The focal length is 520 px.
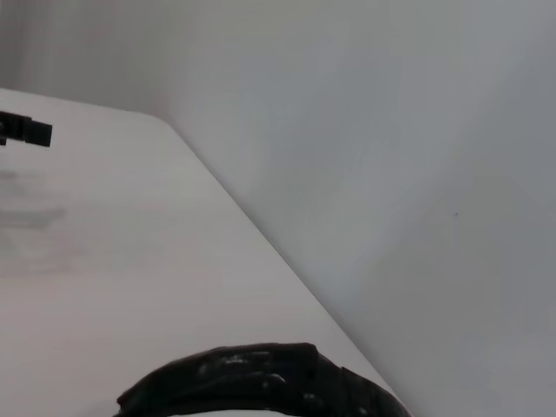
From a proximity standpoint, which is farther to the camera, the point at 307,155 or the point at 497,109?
the point at 307,155

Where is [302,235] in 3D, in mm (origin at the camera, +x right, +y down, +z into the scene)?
(20, 27, 549)

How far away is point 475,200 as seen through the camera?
411 mm

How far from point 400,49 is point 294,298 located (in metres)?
0.25

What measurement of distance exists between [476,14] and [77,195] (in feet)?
1.24

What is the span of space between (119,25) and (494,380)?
759 millimetres

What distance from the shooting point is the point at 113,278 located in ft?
1.38

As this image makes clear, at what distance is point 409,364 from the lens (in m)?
0.46

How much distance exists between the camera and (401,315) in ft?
1.51

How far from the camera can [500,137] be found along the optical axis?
1.301 ft

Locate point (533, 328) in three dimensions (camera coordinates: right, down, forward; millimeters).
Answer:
(179, 85, 380)

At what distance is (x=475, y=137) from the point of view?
0.41m

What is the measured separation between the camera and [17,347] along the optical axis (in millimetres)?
329

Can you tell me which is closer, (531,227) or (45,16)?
(531,227)

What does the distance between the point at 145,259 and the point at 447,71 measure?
297mm

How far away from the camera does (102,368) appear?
0.34m

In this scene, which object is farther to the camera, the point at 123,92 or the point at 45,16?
the point at 45,16

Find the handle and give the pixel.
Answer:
(261, 381)
